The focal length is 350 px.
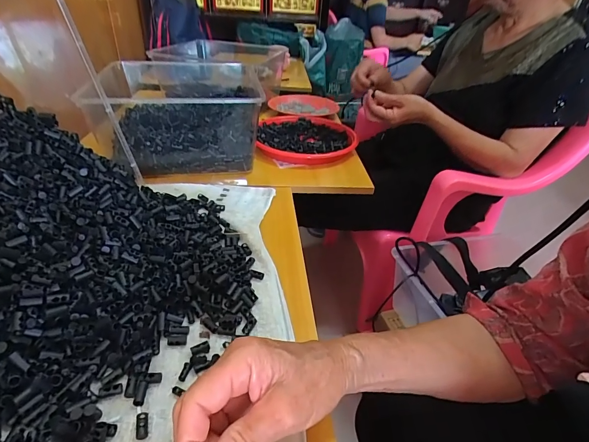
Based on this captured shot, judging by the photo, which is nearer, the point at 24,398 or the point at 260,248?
the point at 24,398

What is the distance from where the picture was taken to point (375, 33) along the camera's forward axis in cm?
213.6

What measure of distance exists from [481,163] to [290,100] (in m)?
0.545

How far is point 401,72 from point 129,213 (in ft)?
6.526

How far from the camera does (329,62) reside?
5.181 ft

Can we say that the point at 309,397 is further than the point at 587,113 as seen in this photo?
No

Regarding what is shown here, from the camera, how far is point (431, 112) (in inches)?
28.03

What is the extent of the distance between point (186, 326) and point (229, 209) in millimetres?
231

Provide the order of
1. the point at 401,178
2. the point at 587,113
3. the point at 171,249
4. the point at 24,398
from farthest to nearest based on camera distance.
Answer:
the point at 401,178 → the point at 587,113 → the point at 171,249 → the point at 24,398

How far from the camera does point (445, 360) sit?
0.998 ft

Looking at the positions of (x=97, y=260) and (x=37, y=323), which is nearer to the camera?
(x=37, y=323)

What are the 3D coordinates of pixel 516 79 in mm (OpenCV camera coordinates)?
(461, -295, 720)

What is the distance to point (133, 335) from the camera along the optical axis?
0.331 meters

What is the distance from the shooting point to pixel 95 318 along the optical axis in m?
0.342

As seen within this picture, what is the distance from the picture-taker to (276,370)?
0.747 ft

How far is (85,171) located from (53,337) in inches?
8.08

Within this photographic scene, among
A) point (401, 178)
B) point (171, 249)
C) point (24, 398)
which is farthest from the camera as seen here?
point (401, 178)

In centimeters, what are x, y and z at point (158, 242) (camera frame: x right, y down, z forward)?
(-16.3, 2.5, 41.4)

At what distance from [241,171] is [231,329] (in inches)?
14.06

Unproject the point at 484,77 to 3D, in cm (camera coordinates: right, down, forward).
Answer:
(42.1, -31.7, 76.6)

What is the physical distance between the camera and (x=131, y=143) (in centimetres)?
61.0

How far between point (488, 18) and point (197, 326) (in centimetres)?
93.6

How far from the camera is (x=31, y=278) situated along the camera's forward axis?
0.330m
